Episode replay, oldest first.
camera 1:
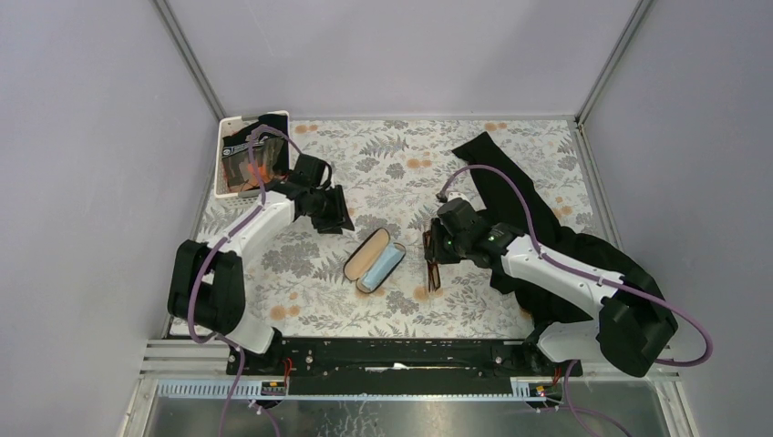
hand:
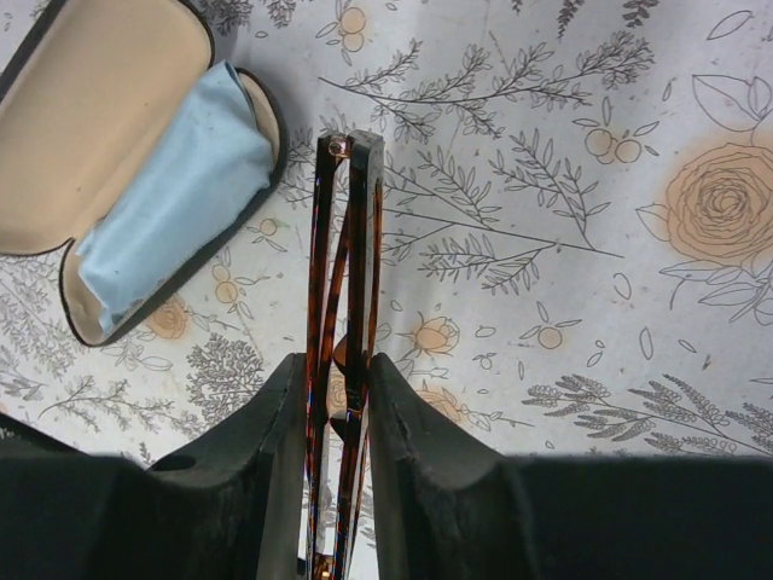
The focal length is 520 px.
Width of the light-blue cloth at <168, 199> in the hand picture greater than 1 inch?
yep
